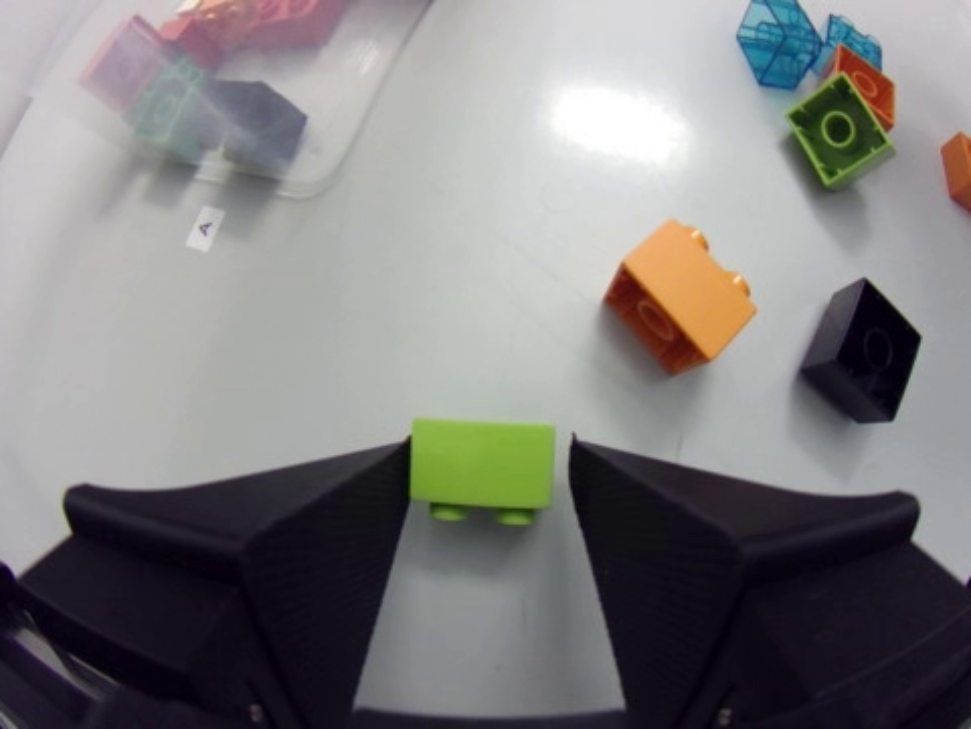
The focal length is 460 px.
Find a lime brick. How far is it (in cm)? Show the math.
Position in the image: (480, 458)
Edge pixels: (409, 468), (552, 475)
Span in pixels = √((552 - 409)² + (475 - 468)²) = 143 px
True span ≈ 3.0 cm
Depth = focal length × true span / span in pixels = 460 × 3.0 / 143 = 9.7 cm
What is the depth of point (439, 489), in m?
0.091
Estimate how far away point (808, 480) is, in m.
0.114
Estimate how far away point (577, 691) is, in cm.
10.8
